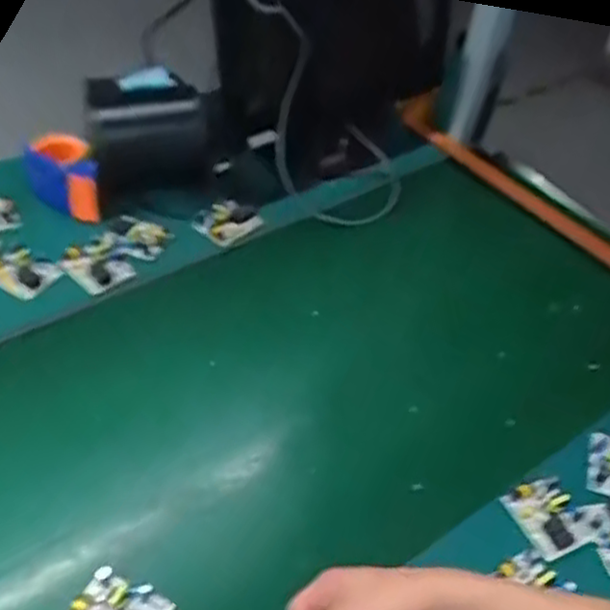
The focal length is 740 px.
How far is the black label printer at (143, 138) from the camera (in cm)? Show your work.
Endpoints: (87, 129), (219, 130)
Actual span ≈ 19.0 cm
Apparent span = √((219 - 87)² + (130 - 129)²) = 132 px
Distance from the camera = focal length × actual span / apparent span = 740 × 19.0 / 132 = 106.5 cm
